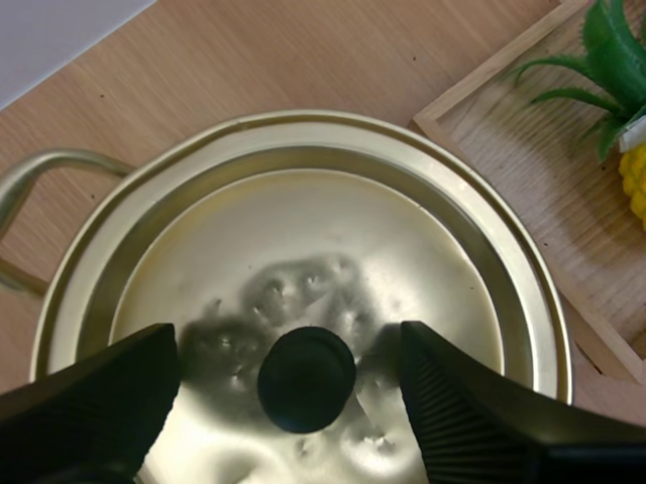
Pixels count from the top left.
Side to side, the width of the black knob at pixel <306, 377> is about 25 mm.
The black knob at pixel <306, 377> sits 99 mm from the camera.
